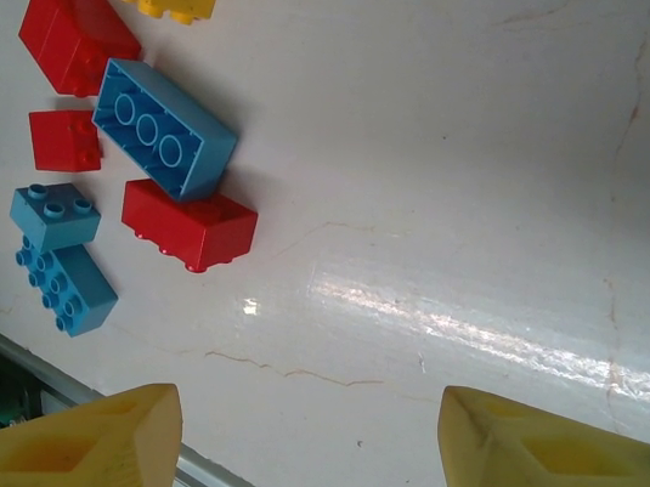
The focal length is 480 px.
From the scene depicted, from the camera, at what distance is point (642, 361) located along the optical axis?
14.2 cm

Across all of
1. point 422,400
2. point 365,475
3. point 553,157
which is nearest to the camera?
point 553,157

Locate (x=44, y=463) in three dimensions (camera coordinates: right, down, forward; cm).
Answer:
(-4.2, 3.3, 7.0)

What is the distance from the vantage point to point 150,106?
19.7 cm

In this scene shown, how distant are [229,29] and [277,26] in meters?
0.03

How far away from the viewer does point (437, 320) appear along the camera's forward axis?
171 mm

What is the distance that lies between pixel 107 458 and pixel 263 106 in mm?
152

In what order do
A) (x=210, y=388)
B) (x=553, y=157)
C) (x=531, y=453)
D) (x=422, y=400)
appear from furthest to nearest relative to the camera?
(x=210, y=388), (x=422, y=400), (x=553, y=157), (x=531, y=453)

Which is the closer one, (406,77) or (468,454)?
(468,454)

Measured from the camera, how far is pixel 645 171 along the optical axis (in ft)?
0.43

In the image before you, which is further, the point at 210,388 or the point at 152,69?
the point at 210,388

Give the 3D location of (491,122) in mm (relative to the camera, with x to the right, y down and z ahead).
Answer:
(51, -38, 149)

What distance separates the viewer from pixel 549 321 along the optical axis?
15.2cm

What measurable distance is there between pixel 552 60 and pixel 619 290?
6.9cm

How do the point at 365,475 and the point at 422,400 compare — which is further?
the point at 365,475

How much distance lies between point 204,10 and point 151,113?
0.155 ft

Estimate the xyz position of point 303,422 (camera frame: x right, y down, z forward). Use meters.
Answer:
(-0.010, 0.080, 0.214)

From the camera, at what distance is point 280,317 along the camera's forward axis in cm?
20.8

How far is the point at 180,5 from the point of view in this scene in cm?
18.0

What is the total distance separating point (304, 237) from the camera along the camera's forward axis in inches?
7.61

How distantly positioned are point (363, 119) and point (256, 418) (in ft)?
0.49

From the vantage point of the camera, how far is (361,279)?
0.603ft

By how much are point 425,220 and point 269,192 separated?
0.07 m
